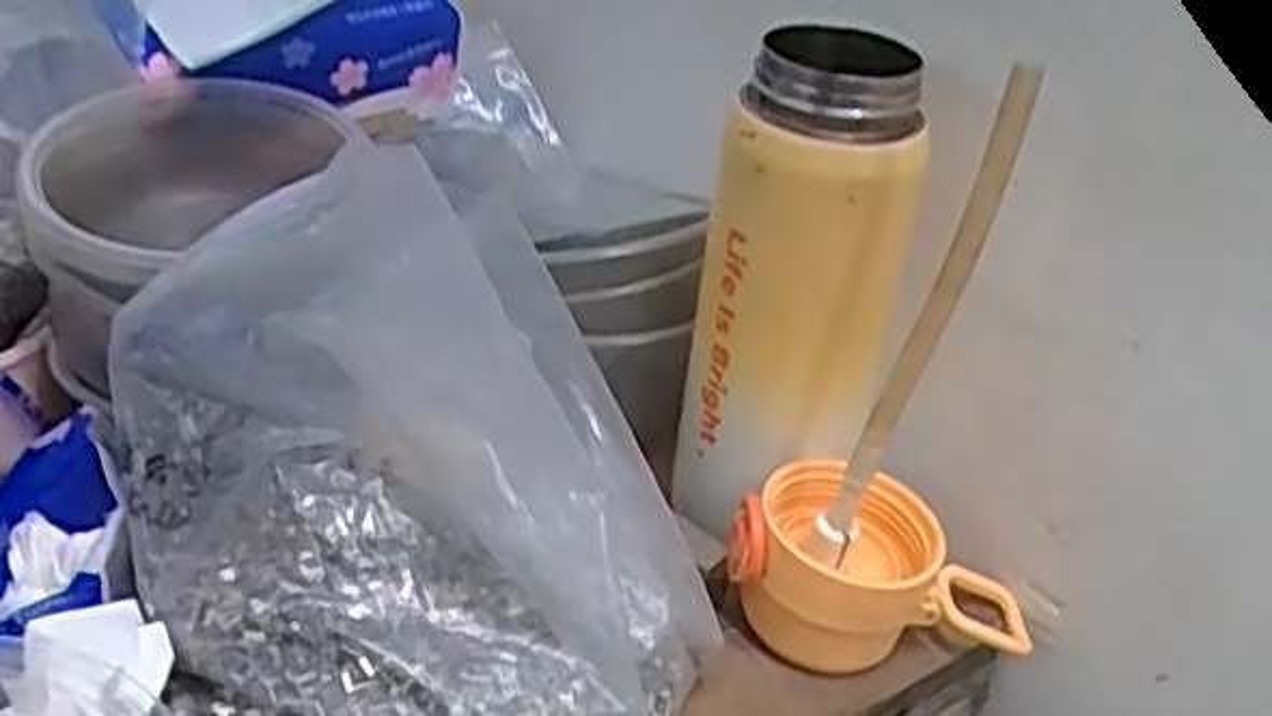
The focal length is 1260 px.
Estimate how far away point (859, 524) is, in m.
0.373
